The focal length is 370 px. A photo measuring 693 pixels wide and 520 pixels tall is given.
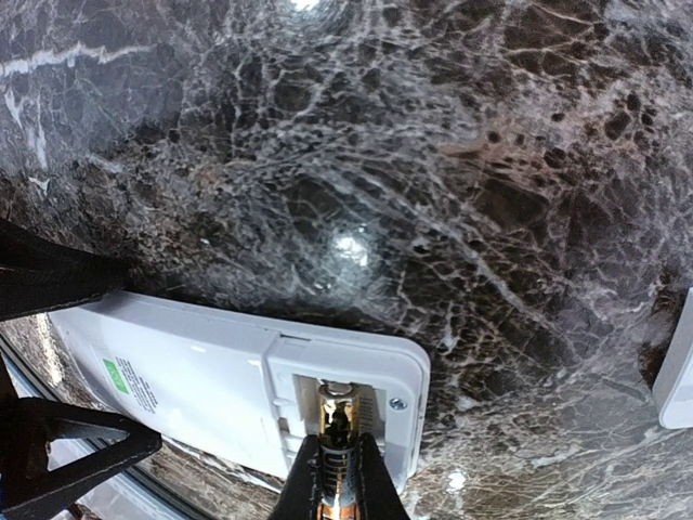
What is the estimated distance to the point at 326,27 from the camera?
0.198 ft

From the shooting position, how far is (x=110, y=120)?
86 millimetres

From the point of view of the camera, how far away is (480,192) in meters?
0.065

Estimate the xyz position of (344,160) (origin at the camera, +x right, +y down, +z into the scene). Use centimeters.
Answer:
(0.2, -2.0, 7.1)

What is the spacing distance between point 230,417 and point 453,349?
0.206 ft

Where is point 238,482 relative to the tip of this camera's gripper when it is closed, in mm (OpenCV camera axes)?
(-47, 55, 59)

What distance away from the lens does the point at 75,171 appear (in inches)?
3.90

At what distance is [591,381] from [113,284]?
0.136 m

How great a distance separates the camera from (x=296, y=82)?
0.220 feet

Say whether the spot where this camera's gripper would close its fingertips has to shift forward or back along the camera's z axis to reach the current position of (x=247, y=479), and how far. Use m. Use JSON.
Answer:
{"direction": "forward", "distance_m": 0.054}

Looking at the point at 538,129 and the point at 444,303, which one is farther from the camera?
the point at 444,303

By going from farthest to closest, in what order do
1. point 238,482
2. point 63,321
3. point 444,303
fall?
point 238,482
point 63,321
point 444,303

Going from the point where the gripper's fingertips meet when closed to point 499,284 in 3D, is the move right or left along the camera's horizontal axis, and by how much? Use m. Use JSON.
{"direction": "right", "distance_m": 0.033}

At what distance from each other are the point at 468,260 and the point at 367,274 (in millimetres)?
22

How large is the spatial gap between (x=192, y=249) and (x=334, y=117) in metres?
0.053

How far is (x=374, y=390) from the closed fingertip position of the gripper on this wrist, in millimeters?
25

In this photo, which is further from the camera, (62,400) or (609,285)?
(62,400)

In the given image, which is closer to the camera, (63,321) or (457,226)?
(457,226)

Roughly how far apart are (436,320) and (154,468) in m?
0.213

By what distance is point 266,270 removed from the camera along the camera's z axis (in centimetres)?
8.9

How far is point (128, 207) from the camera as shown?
9.7 centimetres

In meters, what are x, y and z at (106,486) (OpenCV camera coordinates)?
(-0.233, 0.230, 0.279)

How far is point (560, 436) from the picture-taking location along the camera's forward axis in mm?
82

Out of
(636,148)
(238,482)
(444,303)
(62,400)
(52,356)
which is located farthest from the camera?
(62,400)

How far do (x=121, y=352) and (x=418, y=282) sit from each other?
0.091 metres

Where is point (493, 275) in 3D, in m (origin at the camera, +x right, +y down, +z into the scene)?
(0.032, 0.003, 0.071)

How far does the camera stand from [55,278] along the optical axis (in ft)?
0.280
